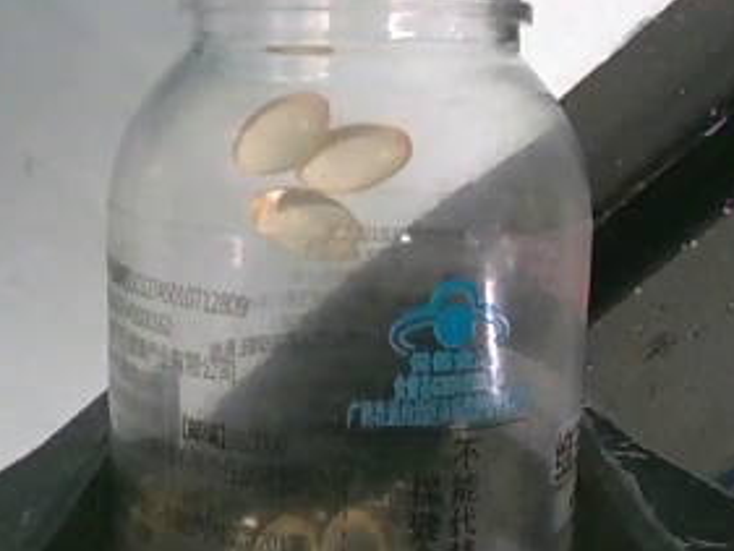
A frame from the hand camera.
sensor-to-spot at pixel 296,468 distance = 3.6 inches
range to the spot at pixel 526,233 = 3.7 inches
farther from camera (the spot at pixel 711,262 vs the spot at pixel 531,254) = the spot at pixel 711,262
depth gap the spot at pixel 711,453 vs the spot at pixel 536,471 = 5.2 inches
